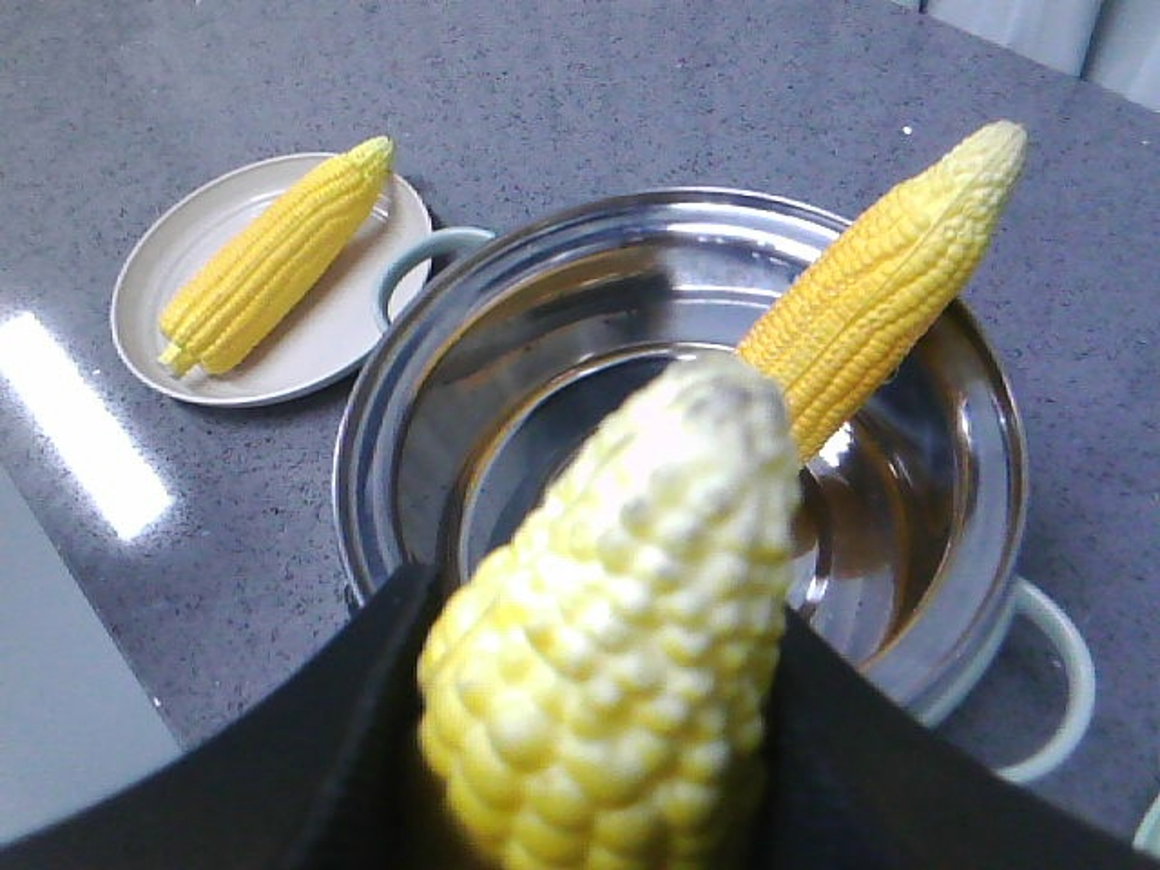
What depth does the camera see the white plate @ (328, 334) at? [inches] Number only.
21.3
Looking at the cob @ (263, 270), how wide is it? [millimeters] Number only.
48
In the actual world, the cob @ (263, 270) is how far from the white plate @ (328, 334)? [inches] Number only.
2.0
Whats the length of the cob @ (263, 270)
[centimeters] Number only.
19.4
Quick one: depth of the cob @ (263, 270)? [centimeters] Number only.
51.7
